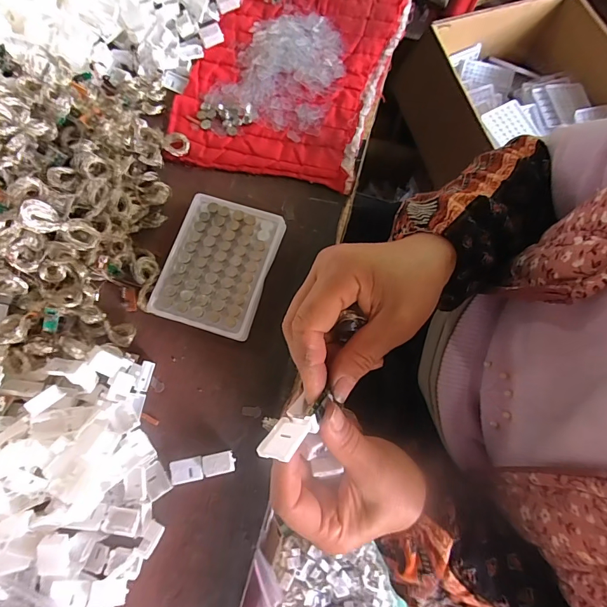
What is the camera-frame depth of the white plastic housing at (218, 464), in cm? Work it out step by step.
Edges: (202, 468), (235, 460)
Actual size across the line of sight ≈ 3.0 cm
Size in pixels = √((235 - 202)² + (468 - 460)²) = 34 px
Focal length ≈ 390 px
Distance from the camera = focal length · actual size / size in pixels = 390 · 3.0 / 34 = 34.4 cm
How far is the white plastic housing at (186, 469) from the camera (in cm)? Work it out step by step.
Edges: (170, 474), (202, 468)
Actual size across the line of sight ≈ 2.9 cm
Size in pixels = √((202 - 170)² + (474 - 468)²) = 33 px
Distance from the camera = focal length · actual size / size in pixels = 390 · 2.9 / 33 = 34.3 cm
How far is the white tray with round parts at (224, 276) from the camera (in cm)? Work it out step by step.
Edges: (238, 204), (195, 327)
Actual size across the line of sight ≈ 13.0 cm
Size in pixels = √((238 - 195)² + (327 - 204)²) = 130 px
Distance from the camera = focal length · actual size / size in pixels = 390 · 13.0 / 130 = 39.0 cm
